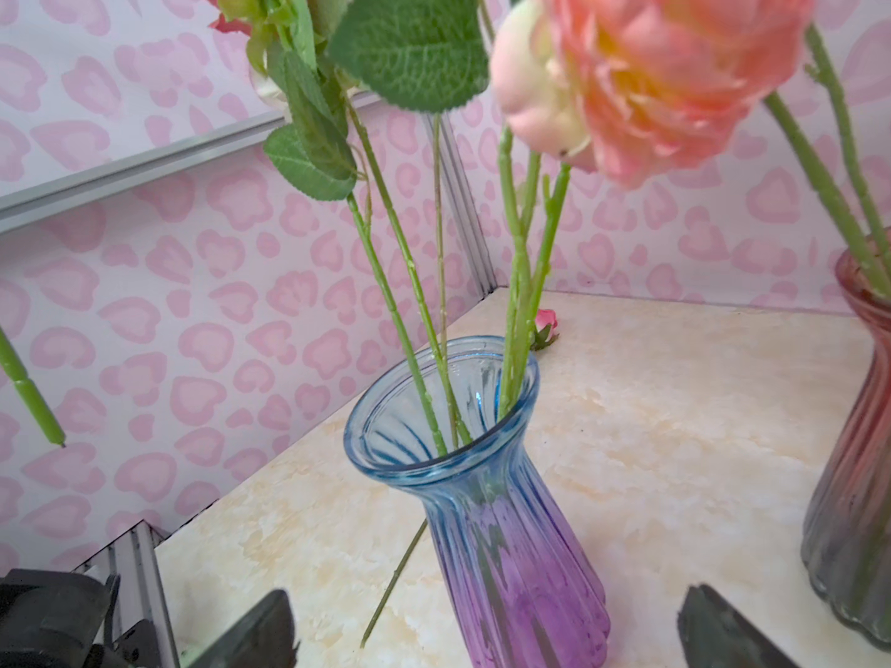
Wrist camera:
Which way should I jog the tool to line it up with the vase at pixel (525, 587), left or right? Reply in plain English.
The side of the gripper that the vase at pixel (525, 587) is on is the right.
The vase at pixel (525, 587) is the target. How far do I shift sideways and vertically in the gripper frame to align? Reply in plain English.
To center the vase at pixel (525, 587) on the tool axis, the gripper moves 2.1 cm right and 11.4 cm down.
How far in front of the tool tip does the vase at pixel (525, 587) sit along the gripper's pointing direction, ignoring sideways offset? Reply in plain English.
The gripper's remaining advance to be level with the vase at pixel (525, 587) is 9.5 cm.
